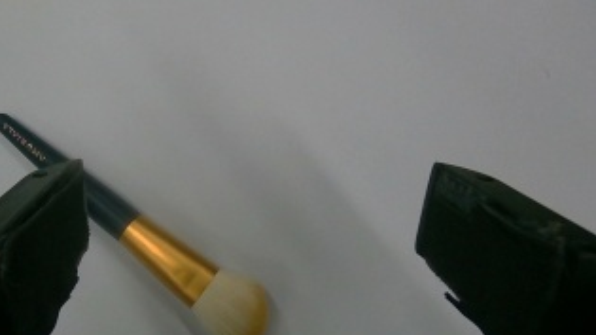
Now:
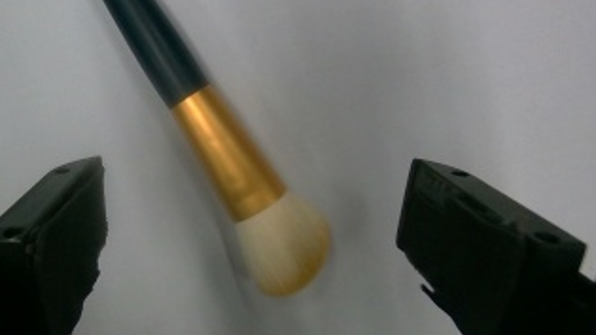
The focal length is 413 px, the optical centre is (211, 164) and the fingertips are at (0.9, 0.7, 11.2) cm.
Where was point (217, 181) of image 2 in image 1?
[165, 277]
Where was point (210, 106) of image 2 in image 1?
[145, 226]
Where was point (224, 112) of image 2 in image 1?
[155, 228]
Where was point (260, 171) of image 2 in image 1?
[194, 260]
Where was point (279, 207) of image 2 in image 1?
[218, 280]
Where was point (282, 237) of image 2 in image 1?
[228, 300]
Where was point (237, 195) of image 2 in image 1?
[184, 283]
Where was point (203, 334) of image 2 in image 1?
out of view
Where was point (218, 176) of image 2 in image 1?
[165, 273]
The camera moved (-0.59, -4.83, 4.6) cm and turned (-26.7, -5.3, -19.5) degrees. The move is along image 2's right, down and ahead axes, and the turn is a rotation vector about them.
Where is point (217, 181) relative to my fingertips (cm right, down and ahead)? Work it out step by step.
Same point in image 1: (165, 277)
Lens distortion: small
With the camera's turn undone = (165, 277) rotated by (26.7, 5.3, 19.5) degrees = (202, 69)
Disparity in y = 69 − 181 = -112 px
Pixels from centre = 69 − 164 = -95 px
Depth = (focal length × move down − pixels from centre × move ahead) ÷ disparity = (413 × (-4.83) − (-95) × 4.6) ÷ (-112) = (-1994.79 − (-437)) ÷ (-112) = -1557.79 ÷ (-112) = 13.9 cm
Right of the camera = (x − centre x) × depth ÷ focal length = (217 − 211) × 13.9 ÷ 413 = 0.2 cm
Down from the camera = (y − centre y) × depth ÷ focal length = (181 − 164) × 13.9 ÷ 413 = 0.6 cm
Offset = (right, down, depth) − fingertips = (0.2, 0.6, 13.9) − (0.9, 0.7, 11.2) = (-0.7, -0.1, 2.7) cm
Is that point where the fingertips would close? no
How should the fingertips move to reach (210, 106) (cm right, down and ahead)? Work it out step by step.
Same point in image 1: (145, 226)
Lens distortion: small
With the camera's turn undone = (145, 226) rotated by (26.7, 5.3, 19.5) degrees = (198, 12)
Disparity in y = 12 − 106 = -94 px
Pixels from centre = 12 − 164 = -152 px
Depth = (focal length × move down − pixels from centre × move ahead) ÷ disparity = (413 × (-4.83) − (-152) × 4.6) ÷ (-94) = (-1994.79 − (-699.2)) ÷ (-94) = -1295.59 ÷ (-94) = 13.8 cm
Right of the camera = (x − centre x) × depth ÷ focal length = (210 − 211) × 13.8 ÷ 413 = 0.0 cm
Down from the camera = (y − centre y) × depth ÷ focal length = (106 − 164) × 13.8 ÷ 413 = -1.9 cm
Offset = (right, down, depth) − fingertips = (0.0, -1.9, 13.8) − (0.9, 0.7, 11.2) = (-0.9, -2.6, 2.6) cm
Is that point where the fingertips would close? no
